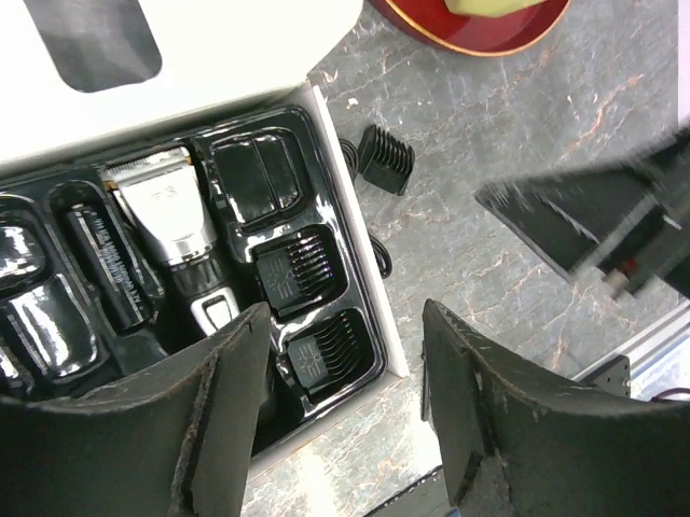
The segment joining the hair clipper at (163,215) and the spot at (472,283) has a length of 0.290 metres.
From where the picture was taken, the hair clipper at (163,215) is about 0.227 metres away.
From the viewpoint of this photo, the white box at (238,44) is 0.219 metres away.
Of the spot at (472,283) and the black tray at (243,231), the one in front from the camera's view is the black tray at (243,231).
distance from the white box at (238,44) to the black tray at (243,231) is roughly 0.099 metres
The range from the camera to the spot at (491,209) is 0.257 metres.
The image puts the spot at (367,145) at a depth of 0.323 metres.
